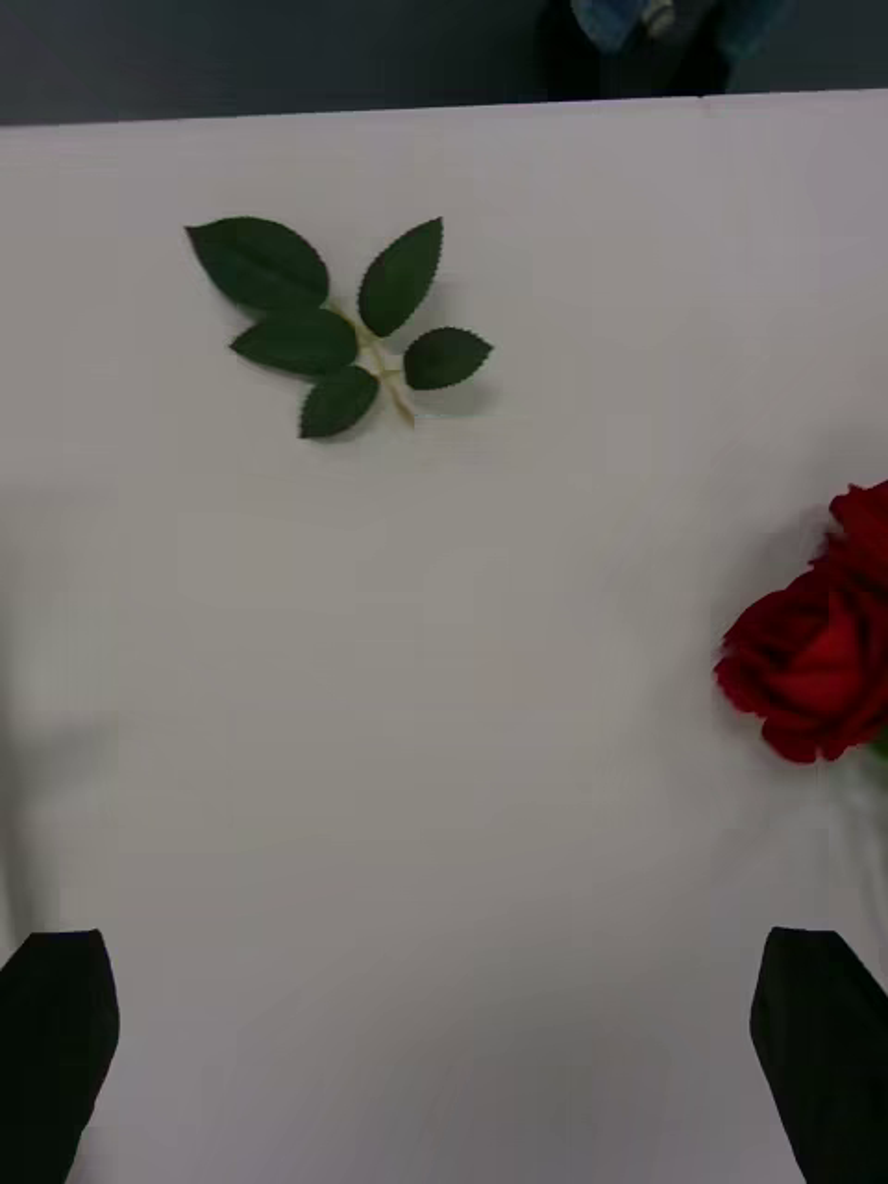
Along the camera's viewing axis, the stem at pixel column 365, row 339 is 35.9 cm out.
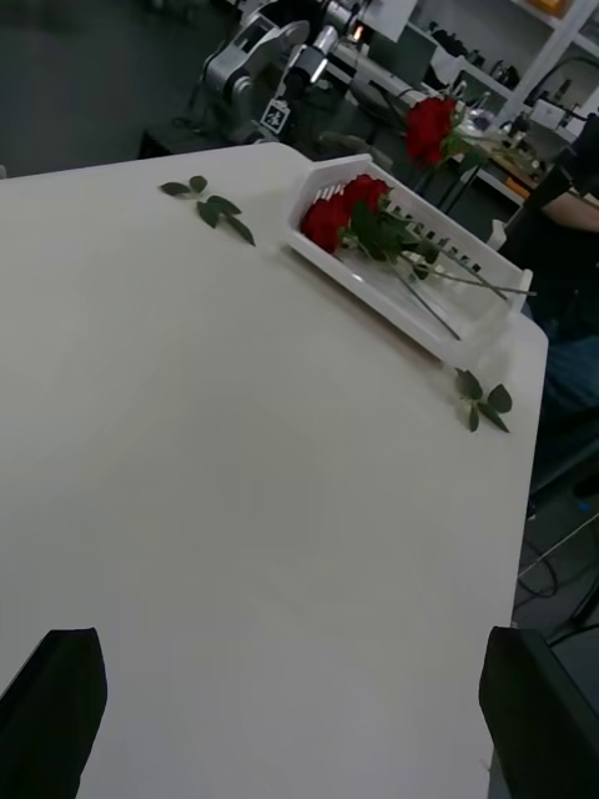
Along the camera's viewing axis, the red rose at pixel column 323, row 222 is 73.7 cm out.
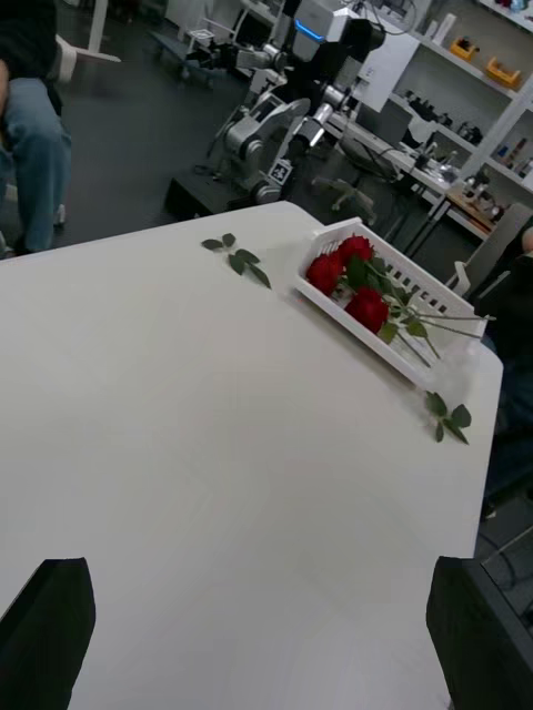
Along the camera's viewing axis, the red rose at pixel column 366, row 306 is 80.5 cm out.
